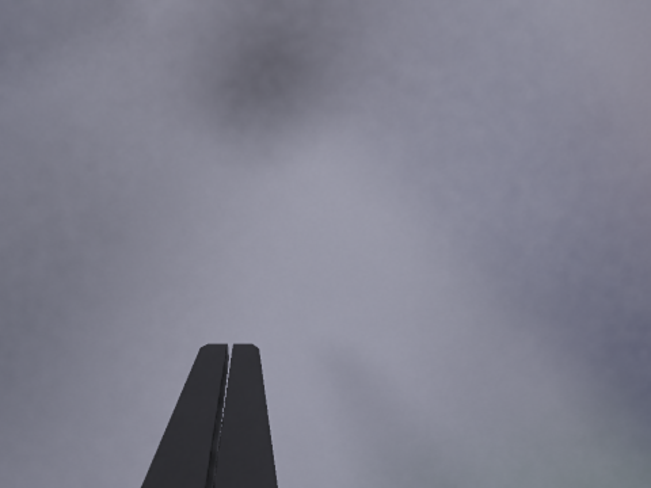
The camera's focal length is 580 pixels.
range to the point at (381, 376) (centimetres): 16
point-to-point distance the point at (551, 452)–the point at (434, 466) (centimetres): 3
the point at (551, 452) distance from viewpoint (centimetres): 18
